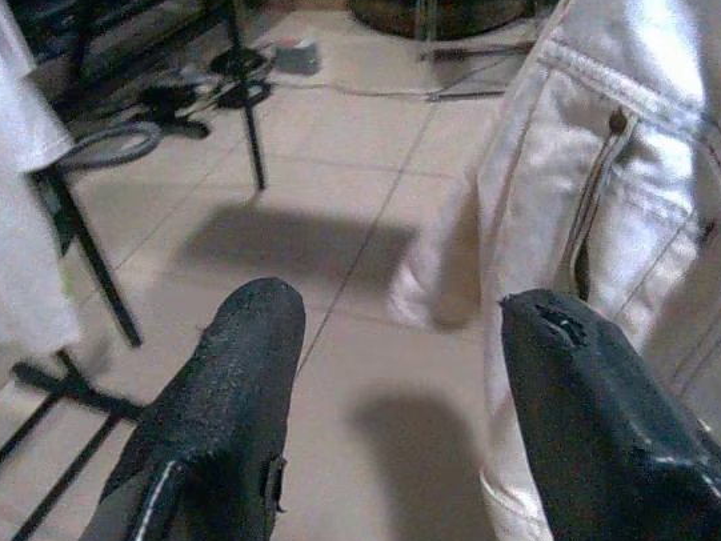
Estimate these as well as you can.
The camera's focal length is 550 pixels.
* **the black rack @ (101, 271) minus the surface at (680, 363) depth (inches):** 24.8
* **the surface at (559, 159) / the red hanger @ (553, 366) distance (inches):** no red hanger in view
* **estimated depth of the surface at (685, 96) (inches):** 9.0
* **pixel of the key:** not visible
